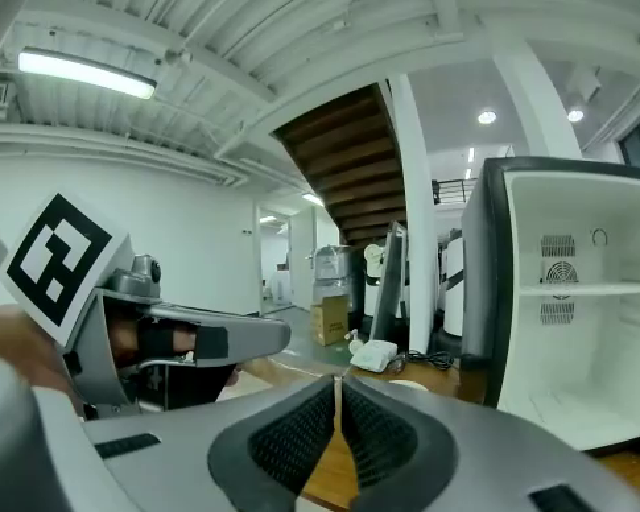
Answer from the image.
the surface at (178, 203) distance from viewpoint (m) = 3.47
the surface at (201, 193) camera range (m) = 3.83
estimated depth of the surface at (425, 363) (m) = 0.81
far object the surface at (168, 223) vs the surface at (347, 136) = surface at (168, 223)
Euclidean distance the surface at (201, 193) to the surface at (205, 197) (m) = 0.12
